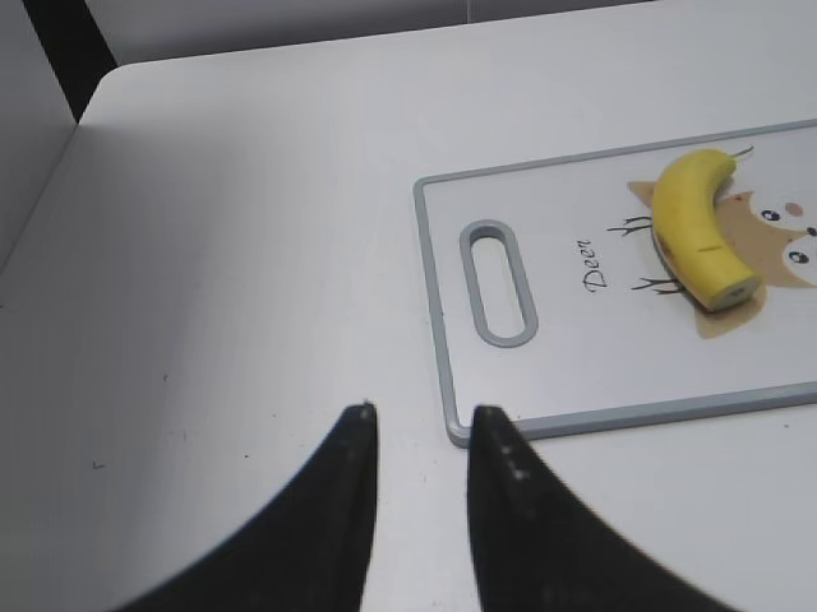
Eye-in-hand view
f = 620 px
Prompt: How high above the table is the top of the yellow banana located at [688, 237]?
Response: 1.4 inches

